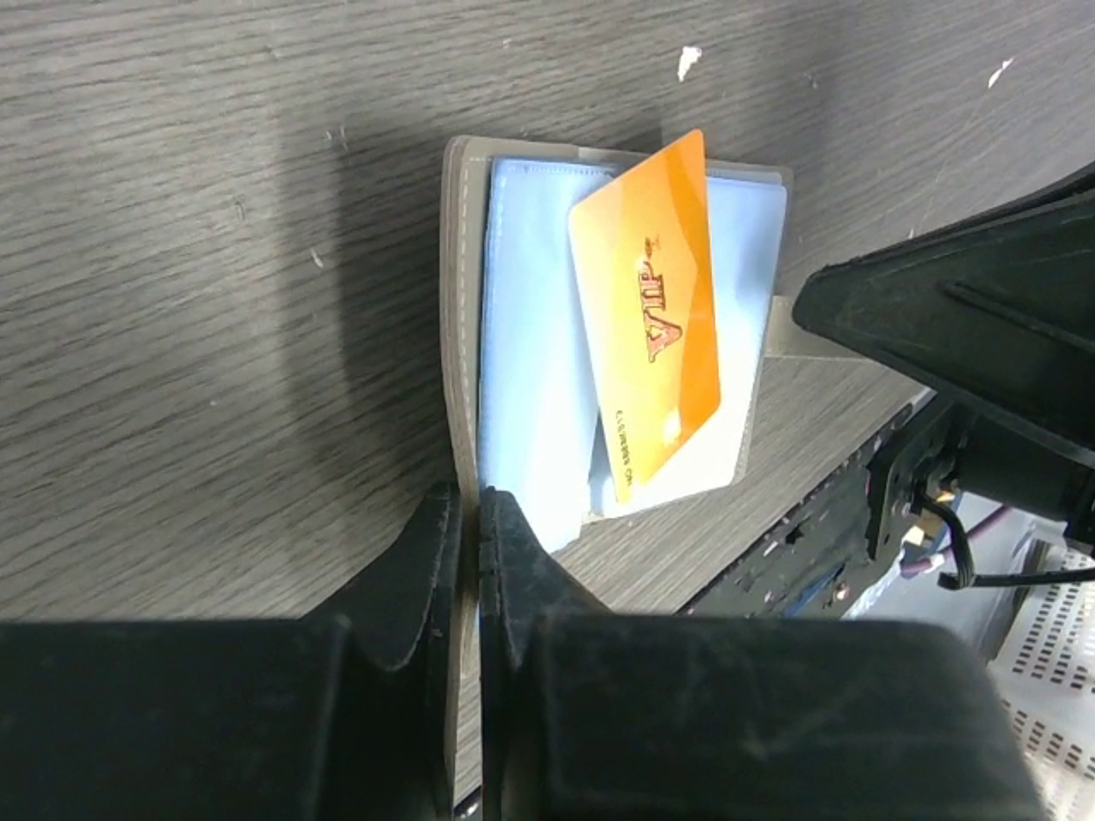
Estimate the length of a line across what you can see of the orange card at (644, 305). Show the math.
Physical span ≈ 7.9 cm
Endpoints: (635, 167), (656, 471)
Span in pixels = √((656 - 635)² + (471 - 167)²) = 305 px
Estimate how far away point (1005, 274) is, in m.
0.178
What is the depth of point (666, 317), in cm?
18.6
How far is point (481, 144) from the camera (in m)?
0.145
